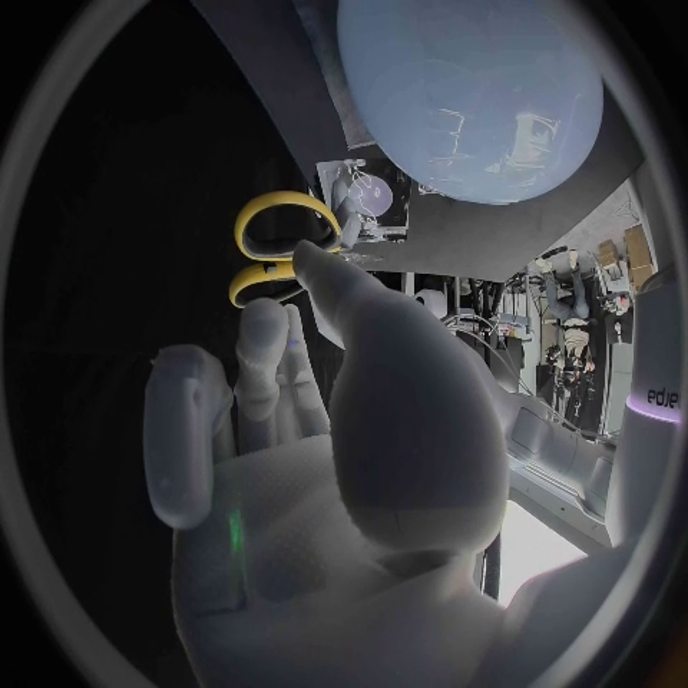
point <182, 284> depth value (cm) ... 38
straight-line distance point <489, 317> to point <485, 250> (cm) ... 35
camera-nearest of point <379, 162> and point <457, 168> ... point <457, 168>
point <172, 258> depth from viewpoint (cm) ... 34
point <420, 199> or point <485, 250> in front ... point <420, 199>
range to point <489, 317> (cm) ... 64
